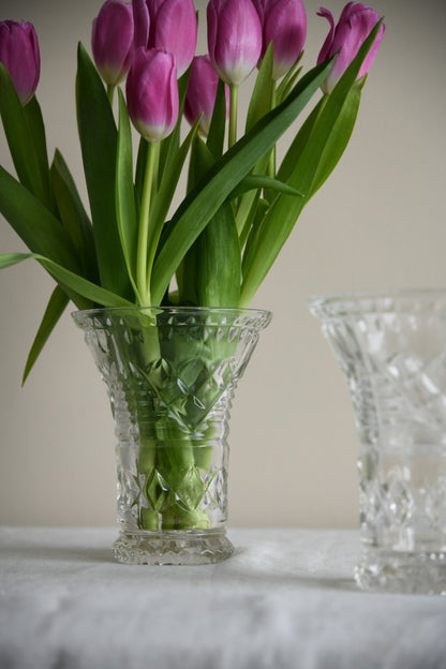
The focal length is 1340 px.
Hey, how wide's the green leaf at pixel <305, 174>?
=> Close to 2.4 cm.
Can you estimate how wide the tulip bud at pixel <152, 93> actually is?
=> roughly 2.9 cm
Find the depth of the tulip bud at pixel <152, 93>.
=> 76.9 cm.
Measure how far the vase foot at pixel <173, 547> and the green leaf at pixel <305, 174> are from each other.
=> The distance is about 24.8 cm.
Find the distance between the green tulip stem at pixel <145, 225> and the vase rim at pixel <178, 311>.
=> 5.5 cm
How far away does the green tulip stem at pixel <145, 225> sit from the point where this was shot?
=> It's roughly 80.4 cm from the lens.
